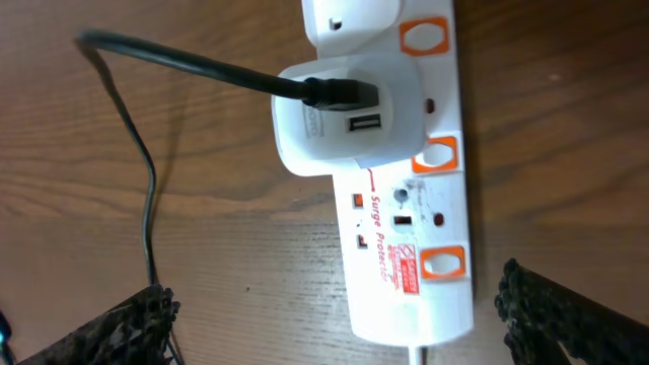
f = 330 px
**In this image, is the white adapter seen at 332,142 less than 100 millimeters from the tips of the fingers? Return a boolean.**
True

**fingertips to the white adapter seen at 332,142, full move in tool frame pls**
4 millimeters right; 29 millimeters up; 59 millimeters forward

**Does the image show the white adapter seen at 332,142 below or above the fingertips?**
Above

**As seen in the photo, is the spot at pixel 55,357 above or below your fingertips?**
Below

